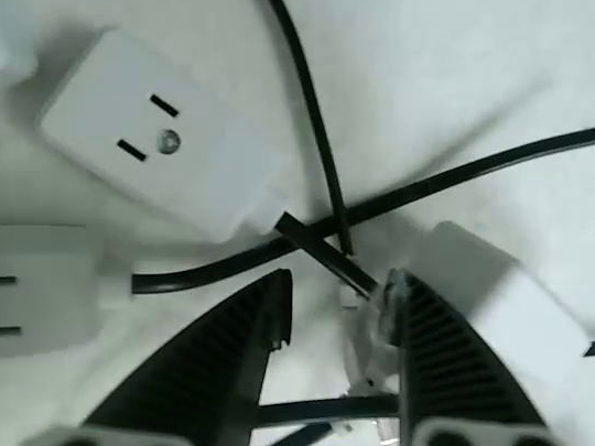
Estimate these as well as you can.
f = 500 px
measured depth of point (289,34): 144 millimetres.
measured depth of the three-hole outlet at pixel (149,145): 127 millimetres.
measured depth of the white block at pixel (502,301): 125 millimetres.
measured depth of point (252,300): 119 millimetres.
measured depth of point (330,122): 149 millimetres.
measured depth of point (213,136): 129 millimetres.
